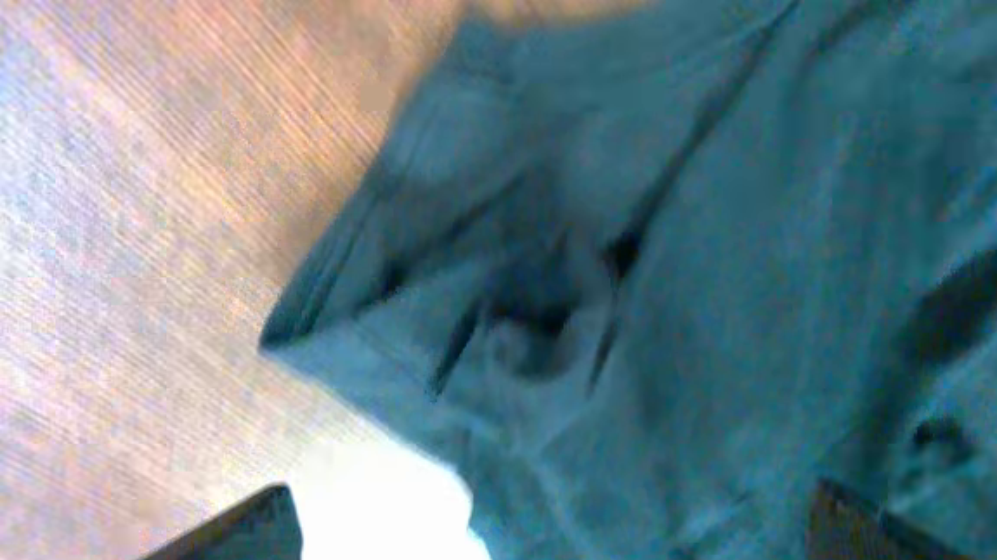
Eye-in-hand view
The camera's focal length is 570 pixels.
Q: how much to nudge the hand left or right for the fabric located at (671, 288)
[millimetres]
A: 44 to the right
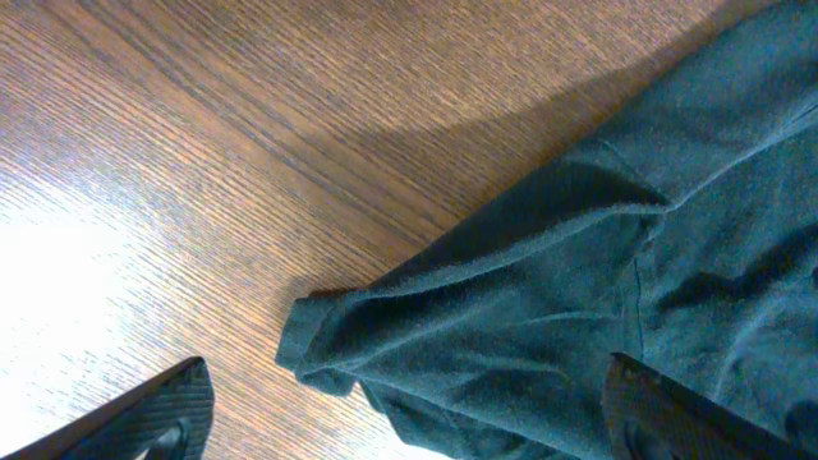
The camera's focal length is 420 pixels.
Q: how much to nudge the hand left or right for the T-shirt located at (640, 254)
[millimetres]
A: 101 to the right
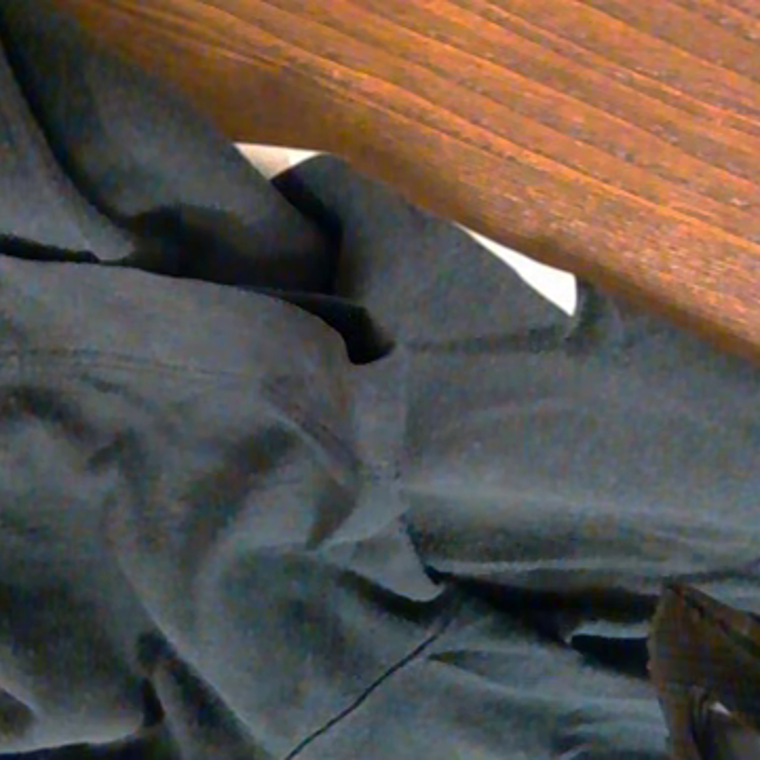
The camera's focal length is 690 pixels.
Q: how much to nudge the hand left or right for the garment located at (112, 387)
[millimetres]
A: 49 to the left
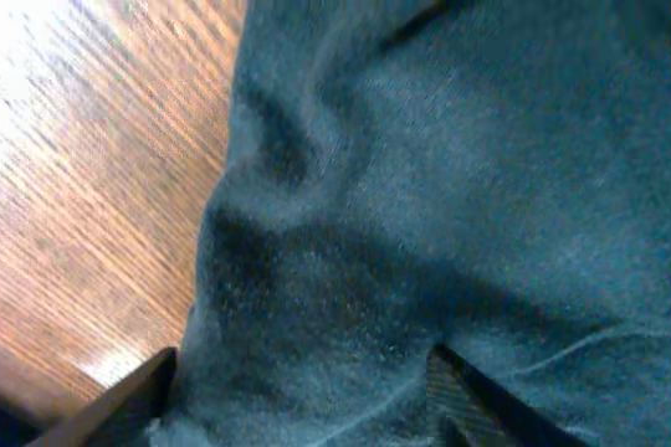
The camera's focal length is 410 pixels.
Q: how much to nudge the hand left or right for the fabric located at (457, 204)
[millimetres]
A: 31 to the right
